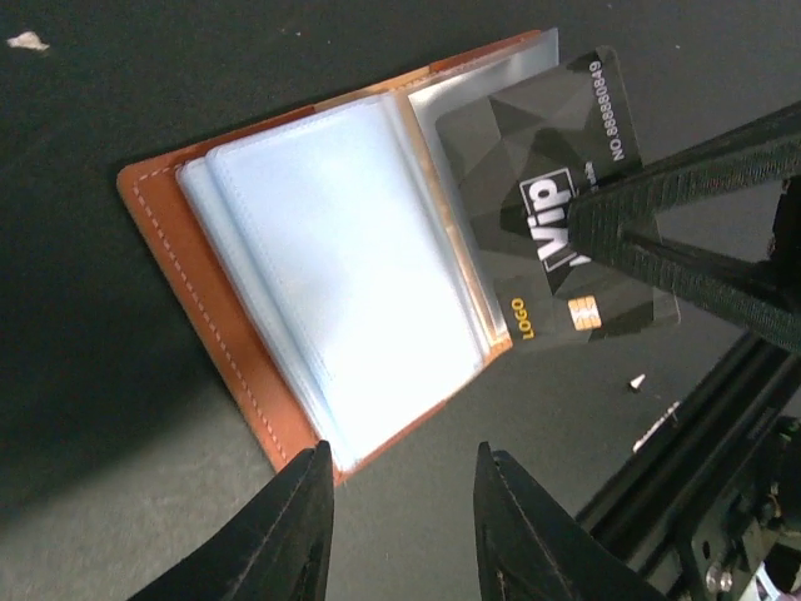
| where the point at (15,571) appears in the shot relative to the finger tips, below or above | below |
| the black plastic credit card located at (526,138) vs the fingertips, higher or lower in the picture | higher |
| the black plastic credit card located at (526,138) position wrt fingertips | right: 1.4in, up: 2.1in, forward: 3.3in |
